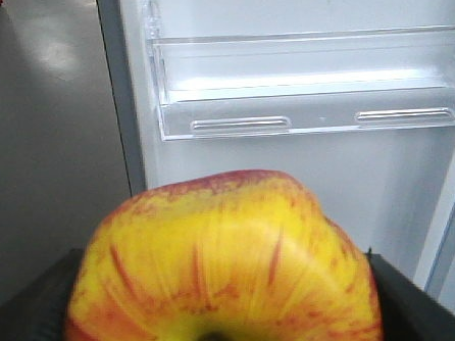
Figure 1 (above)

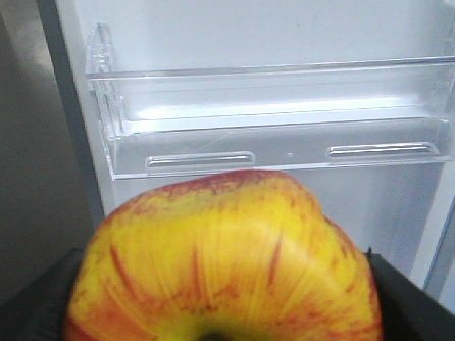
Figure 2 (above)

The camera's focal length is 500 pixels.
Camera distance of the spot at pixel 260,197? 9.6 cm
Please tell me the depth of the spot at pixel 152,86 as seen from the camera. 41.0 cm
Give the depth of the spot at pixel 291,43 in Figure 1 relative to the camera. 41.1 cm
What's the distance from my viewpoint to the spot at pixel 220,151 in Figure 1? 53.7 cm
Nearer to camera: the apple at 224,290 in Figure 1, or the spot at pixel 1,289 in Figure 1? the apple at 224,290 in Figure 1
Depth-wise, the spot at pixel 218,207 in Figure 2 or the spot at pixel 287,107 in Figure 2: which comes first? the spot at pixel 218,207 in Figure 2
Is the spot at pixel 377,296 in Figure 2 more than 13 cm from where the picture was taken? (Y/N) N
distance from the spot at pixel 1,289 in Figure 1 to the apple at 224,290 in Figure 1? 182.7 cm
